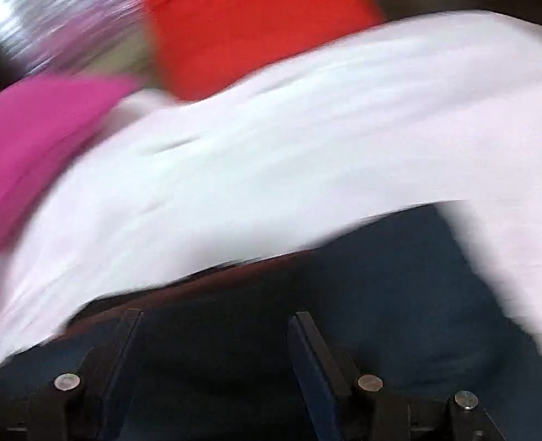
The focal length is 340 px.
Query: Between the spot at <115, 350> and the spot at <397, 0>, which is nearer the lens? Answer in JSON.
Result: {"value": "spot at <115, 350>"}
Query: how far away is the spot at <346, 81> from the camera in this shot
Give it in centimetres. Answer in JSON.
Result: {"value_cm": 38.3}
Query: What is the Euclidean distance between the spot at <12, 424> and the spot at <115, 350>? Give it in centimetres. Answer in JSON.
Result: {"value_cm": 3.8}
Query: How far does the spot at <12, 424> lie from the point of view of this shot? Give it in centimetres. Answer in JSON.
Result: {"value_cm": 5.2}
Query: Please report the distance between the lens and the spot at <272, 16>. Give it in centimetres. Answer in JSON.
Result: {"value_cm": 48.9}
